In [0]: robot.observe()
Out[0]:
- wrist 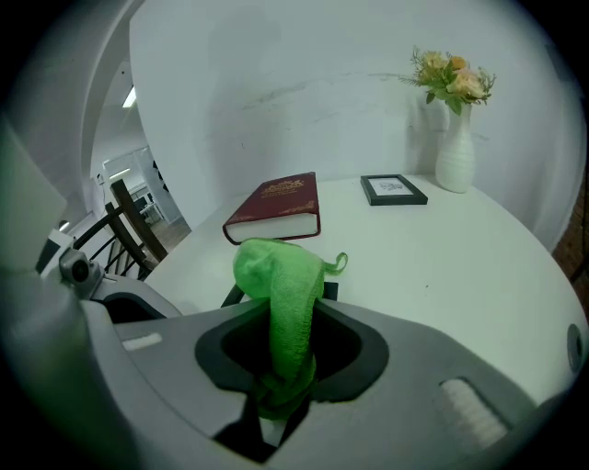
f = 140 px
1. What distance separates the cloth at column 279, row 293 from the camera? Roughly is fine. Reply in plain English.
The camera is 9 centimetres from the cloth at column 279, row 293.
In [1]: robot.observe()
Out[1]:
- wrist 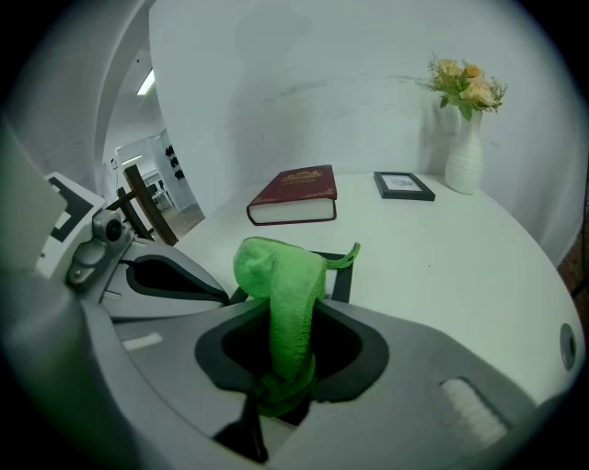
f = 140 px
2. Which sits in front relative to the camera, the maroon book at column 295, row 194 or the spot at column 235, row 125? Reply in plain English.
The maroon book at column 295, row 194 is closer.
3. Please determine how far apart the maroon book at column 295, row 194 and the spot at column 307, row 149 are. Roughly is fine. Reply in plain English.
About 26 centimetres apart.
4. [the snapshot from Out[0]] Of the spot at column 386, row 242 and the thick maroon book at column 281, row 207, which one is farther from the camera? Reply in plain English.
the thick maroon book at column 281, row 207
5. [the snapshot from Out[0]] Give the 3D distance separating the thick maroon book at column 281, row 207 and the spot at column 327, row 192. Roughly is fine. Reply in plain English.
Looks like 16 centimetres.
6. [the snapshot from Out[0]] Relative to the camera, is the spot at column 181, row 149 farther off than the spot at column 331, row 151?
yes
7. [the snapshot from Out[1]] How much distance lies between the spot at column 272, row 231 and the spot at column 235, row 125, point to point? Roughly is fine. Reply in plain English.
44 centimetres
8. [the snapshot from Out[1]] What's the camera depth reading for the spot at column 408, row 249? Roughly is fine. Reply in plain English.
It's about 14 centimetres away.
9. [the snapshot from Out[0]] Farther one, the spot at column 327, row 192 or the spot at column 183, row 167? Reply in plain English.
The spot at column 183, row 167 lies farther out.
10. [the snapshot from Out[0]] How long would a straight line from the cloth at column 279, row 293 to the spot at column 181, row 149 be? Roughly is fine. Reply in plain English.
Best guess: 68 centimetres.
